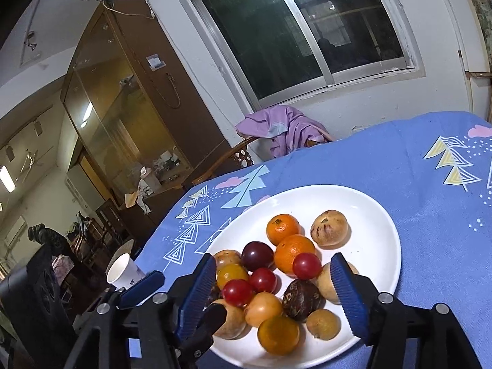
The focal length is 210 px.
Operator: Tell me the move, in the camera's own directions (left/right, up/down, forward/back), that brings the red cherry tomato @ (307, 268) to where the paper cup @ (123, 274) is.
Robot: left by 29.4 centimetres / down by 6.5 centimetres / forward by 9.8 centimetres
Operator: Would the red cherry tomato @ (307, 268) be too wide to fit between fingers spread 4.2 centimetres apart?
Robot: no
